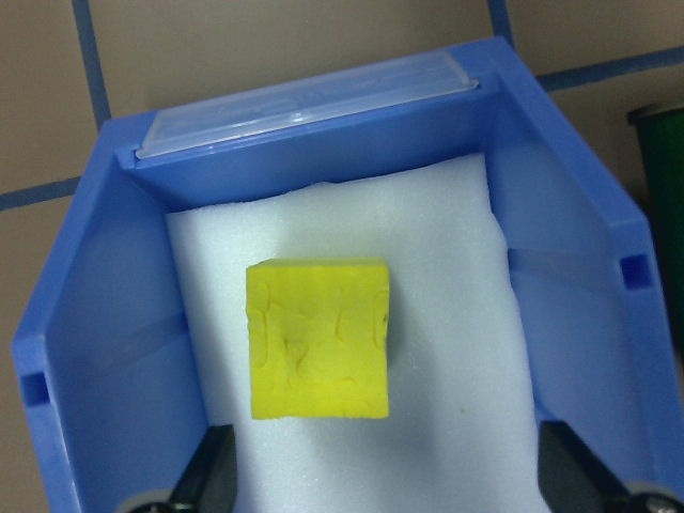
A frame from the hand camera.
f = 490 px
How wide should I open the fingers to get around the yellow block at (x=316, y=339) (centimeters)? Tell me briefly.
In reality, the yellow block at (x=316, y=339) is 5.7 centimeters wide.
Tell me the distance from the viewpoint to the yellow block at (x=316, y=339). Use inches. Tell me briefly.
The camera sees the yellow block at (x=316, y=339) at a depth of 8.1 inches.
